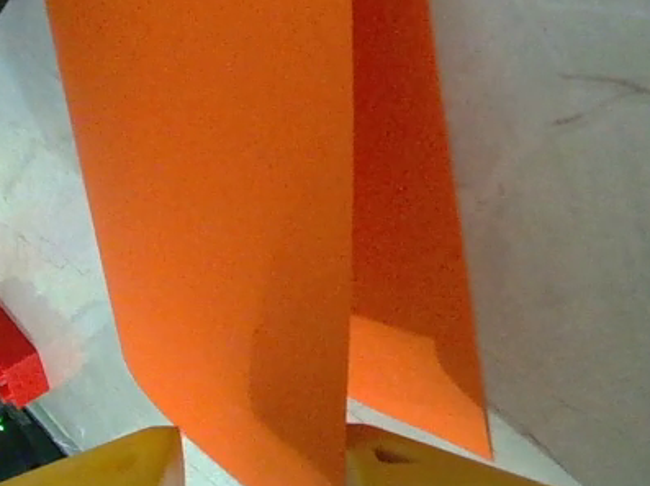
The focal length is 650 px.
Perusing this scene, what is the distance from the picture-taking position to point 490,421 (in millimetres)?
96

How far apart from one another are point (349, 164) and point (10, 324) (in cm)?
29.2

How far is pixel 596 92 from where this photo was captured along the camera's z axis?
0.212ft

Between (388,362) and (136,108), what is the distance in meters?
0.067

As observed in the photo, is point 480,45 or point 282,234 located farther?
point 282,234

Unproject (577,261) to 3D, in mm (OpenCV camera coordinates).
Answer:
(27, 2, 75)

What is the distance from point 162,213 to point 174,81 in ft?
0.107

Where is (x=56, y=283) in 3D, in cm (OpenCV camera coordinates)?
(-10.0, 1.5, 23.0)

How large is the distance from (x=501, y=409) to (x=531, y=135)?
0.041m

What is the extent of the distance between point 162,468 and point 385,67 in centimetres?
5.6

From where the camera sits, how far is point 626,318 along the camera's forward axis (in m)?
0.074

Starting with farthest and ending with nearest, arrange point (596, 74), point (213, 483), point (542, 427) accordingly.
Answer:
point (213, 483) → point (542, 427) → point (596, 74)

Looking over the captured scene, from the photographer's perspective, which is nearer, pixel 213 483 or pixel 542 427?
pixel 542 427

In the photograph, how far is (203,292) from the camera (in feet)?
0.426

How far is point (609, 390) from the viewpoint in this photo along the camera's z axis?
7.9 cm

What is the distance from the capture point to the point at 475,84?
7.3 centimetres

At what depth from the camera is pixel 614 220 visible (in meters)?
0.069

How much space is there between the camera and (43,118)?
169 millimetres

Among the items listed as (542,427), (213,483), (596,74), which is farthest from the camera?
(213,483)

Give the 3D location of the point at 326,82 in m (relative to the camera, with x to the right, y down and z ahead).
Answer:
(0.000, -0.020, 0.081)

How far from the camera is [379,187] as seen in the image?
9.0 centimetres

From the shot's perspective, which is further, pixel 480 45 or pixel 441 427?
pixel 441 427
